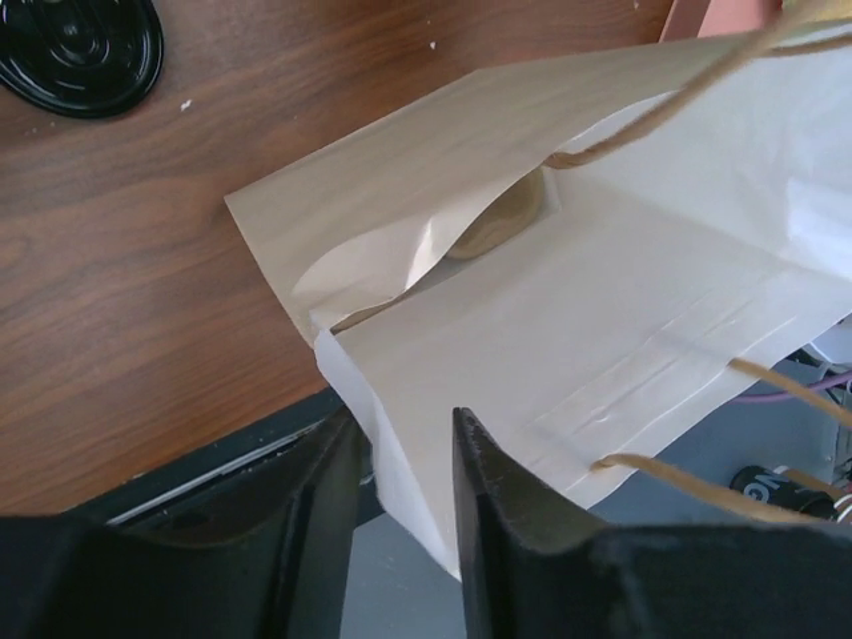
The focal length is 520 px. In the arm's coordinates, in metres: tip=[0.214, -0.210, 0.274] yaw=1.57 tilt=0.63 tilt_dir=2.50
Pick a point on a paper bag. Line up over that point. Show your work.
Paper bag: at (690, 252)
Going straight down, the gripper lands at: (273, 244)
Offset right in the image ≈ 0.191 m
Offset up in the image ≈ 0.017 m
Image right, in the arm's axes = (cos(yaw), sin(yaw)) = (cos(1.57), sin(1.57)) = (0.001, 1.000)
Image up, in the arm's axes = (-sin(yaw), cos(yaw)) = (-1.000, 0.001)
Move = offset right × image right + offset up × image up = 0.191 × (0.001, 1.000) + 0.017 × (-1.000, 0.001) = (-0.017, 0.191) m
Goal = tip + move = (0.214, -0.210) + (-0.017, 0.191) = (0.197, -0.019) m
Length of the move = √((-0.017)² + 0.191²) = 0.192 m
Lined up before moving (within 0.02 m)? 0.192 ≥ 0.02, so no
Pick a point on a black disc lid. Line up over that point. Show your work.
Black disc lid: at (81, 59)
Going straight down, the gripper lands at: (273, 244)
Offset right in the image ≈ -0.095 m
Offset up in the image ≈ 0.114 m
Image right, in the arm's axes = (cos(yaw), sin(yaw)) = (cos(1.57), sin(1.57)) = (0.001, 1.000)
Image up, in the arm's axes = (-sin(yaw), cos(yaw)) = (-1.000, 0.001)
Move = offset right × image right + offset up × image up = -0.095 × (0.001, 1.000) + 0.114 × (-1.000, 0.001) = (-0.114, -0.095) m
Goal = tip + move = (0.214, -0.210) + (-0.114, -0.095) = (0.100, -0.305) m
Length of the move = √((-0.114)² + (-0.095)²) = 0.148 m
Lined up before moving (within 0.02 m)? 0.148 ≥ 0.02, so no
